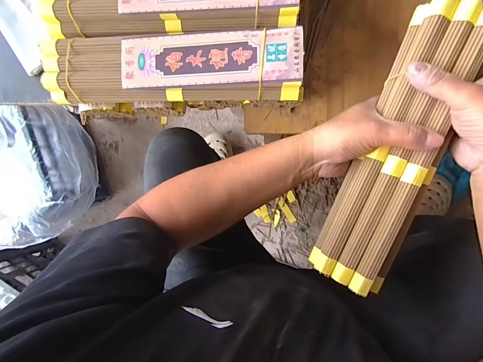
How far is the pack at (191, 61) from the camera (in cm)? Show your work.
Edge pixels: (42, 72), (303, 64)
True size ≈ 33.0 cm
Apparent size = √((303 - 42)² + (72 - 64)²) = 261 px
Focal length ≈ 270 px
Depth = focal length · true size / apparent size = 270 · 33.0 / 261 = 34.1 cm
